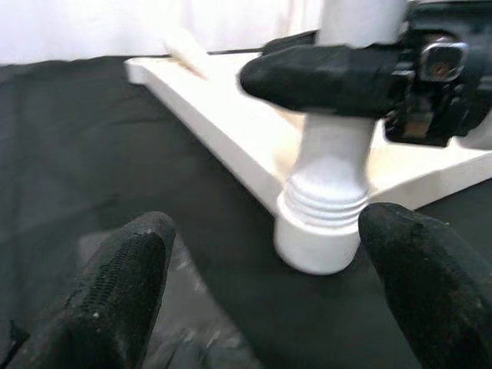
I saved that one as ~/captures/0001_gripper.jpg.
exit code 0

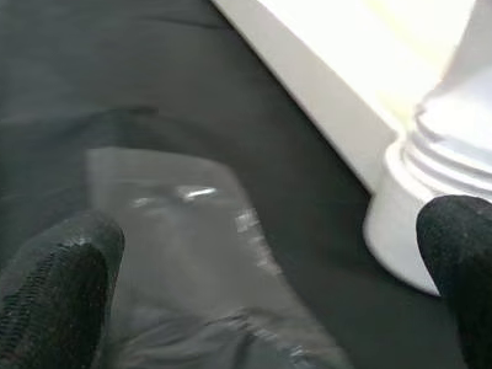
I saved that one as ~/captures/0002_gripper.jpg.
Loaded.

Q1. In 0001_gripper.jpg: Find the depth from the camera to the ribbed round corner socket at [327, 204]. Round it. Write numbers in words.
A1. seventeen centimetres

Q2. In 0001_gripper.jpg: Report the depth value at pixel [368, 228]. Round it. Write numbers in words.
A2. ten centimetres

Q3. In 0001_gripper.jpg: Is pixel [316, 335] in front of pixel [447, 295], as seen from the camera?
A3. no

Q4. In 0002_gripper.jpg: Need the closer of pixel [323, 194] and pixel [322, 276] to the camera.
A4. pixel [322, 276]

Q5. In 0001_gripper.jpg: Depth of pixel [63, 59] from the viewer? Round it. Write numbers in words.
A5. fifty-eight centimetres

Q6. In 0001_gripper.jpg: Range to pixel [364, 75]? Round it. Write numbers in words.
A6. eleven centimetres

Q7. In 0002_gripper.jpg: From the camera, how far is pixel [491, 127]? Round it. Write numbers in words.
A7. fifteen centimetres

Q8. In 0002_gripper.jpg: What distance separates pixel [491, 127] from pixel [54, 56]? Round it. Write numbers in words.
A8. twenty-six centimetres

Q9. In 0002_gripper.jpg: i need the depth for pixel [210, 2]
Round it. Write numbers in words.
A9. forty-six centimetres

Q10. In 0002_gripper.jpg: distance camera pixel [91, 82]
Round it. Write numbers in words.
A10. twenty-nine centimetres

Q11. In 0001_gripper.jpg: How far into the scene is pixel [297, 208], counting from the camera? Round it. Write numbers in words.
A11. eighteen centimetres

